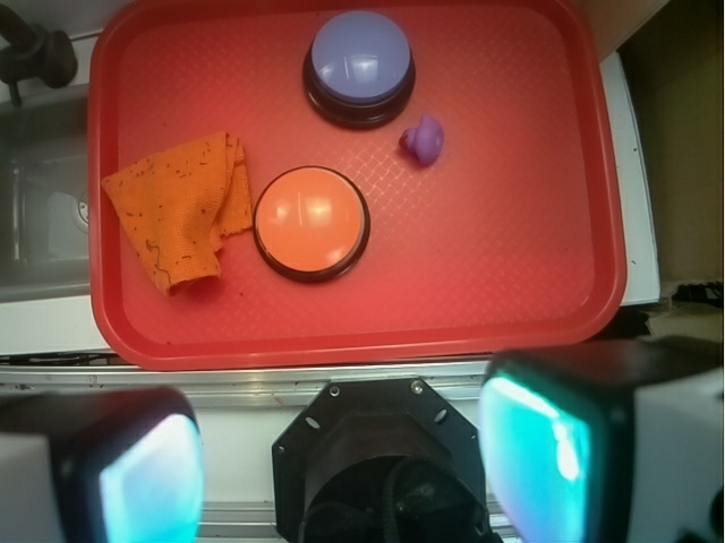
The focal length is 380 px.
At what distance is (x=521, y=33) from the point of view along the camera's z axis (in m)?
0.348

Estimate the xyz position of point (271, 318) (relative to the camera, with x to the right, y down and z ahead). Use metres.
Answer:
(-0.067, 0.038, 0.344)

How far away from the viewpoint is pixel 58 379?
35.0cm

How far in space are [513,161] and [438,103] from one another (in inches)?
3.58

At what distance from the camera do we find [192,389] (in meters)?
0.343

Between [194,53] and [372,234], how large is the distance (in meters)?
0.251

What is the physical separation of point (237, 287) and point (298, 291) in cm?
5.7

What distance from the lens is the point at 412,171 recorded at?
35.2 centimetres

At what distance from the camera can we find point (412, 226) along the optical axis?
351mm

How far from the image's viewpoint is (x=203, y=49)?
1.163 feet

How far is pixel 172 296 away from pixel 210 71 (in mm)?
222

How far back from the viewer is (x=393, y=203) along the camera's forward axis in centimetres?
35.2

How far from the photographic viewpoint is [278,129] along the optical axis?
13.86 inches

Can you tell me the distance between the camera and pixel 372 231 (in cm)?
34.9

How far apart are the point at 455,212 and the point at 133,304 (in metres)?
0.314

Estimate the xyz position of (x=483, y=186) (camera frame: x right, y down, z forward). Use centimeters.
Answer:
(13.1, -8.6, 35.0)

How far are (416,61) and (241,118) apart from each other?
0.177 m

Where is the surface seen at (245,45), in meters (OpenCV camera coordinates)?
(-0.097, -0.227, 0.355)
